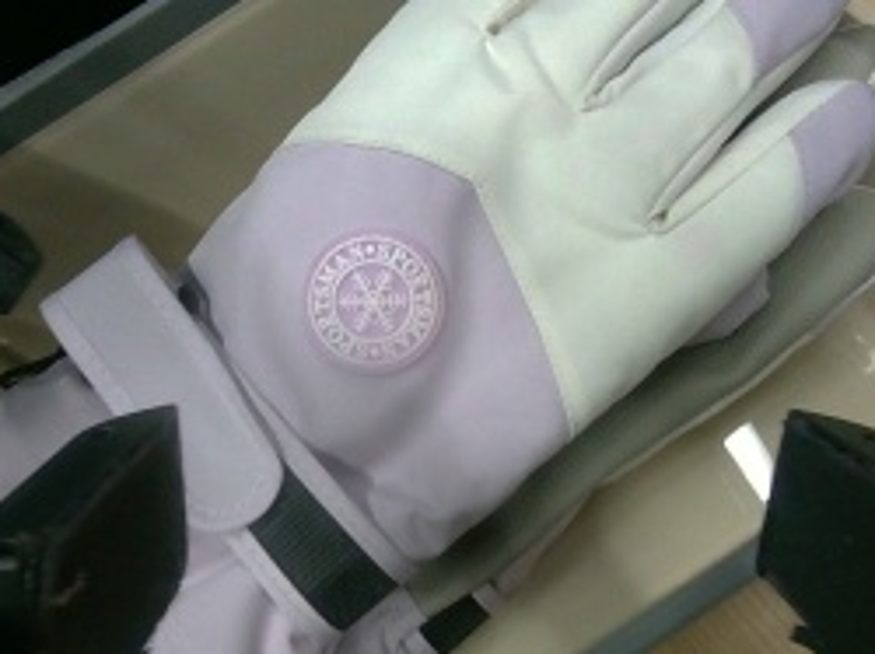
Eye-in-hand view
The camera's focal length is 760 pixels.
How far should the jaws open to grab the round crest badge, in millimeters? 28
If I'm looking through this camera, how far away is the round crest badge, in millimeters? 162
